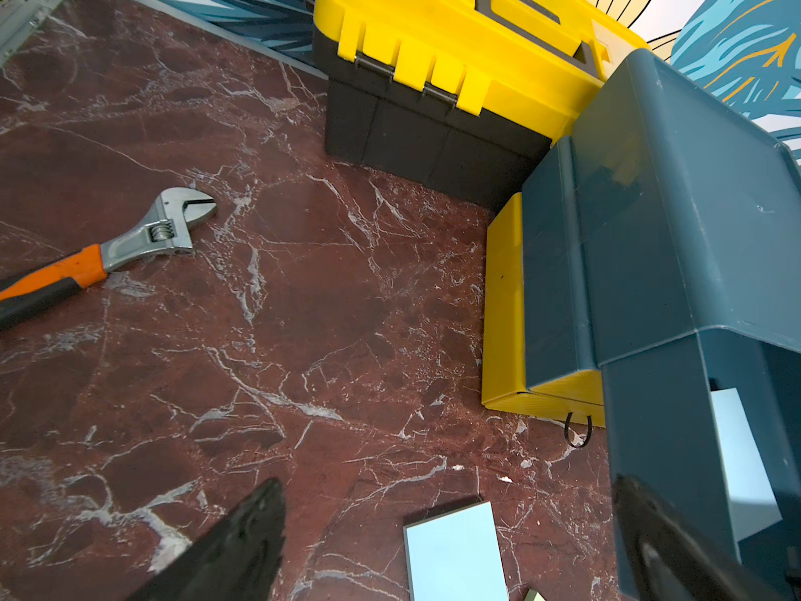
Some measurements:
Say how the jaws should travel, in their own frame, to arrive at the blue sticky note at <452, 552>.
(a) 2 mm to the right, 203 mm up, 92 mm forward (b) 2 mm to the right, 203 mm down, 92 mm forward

b

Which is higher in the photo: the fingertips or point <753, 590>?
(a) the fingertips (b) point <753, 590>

a

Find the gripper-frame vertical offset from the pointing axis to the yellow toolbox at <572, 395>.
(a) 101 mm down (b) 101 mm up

a

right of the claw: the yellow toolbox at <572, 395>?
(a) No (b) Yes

b

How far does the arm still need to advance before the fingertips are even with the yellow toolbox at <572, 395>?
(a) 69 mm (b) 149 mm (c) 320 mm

b

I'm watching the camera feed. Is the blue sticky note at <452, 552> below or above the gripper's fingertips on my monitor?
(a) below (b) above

a

